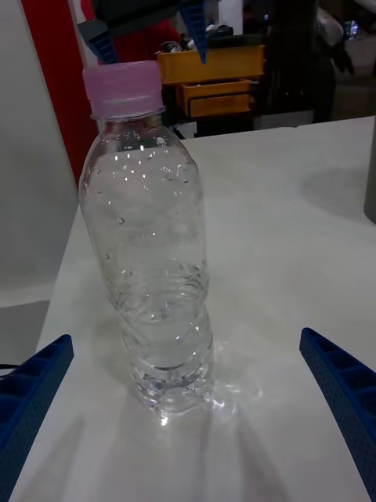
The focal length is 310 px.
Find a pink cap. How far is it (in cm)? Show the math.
Location: (140, 88)
Opposite edges: (87, 94), (160, 85)
Apparent span = √((160 − 87)² + (94 − 85)²) = 74 px
True span ≈ 3.1 cm
Depth = focal length × true span ÷ apparent span = 310 × 3.1 ÷ 74 = 13.0 cm
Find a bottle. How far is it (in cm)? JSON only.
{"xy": [141, 205], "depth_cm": 13.4}
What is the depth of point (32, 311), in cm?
111.6
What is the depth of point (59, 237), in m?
1.076
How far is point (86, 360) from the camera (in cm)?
26.2
